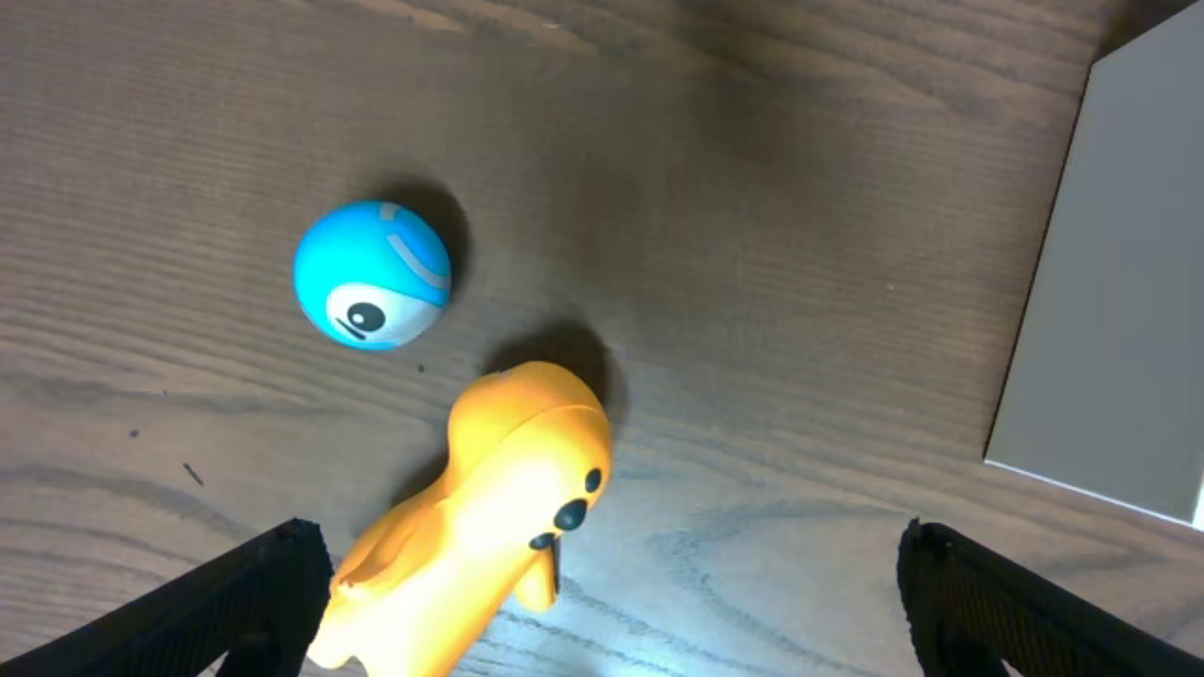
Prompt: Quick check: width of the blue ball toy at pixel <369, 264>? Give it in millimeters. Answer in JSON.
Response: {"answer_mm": 57}

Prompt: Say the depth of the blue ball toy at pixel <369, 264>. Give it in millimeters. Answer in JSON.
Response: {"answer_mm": 219}

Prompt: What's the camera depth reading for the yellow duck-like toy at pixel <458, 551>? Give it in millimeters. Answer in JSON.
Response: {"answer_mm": 210}

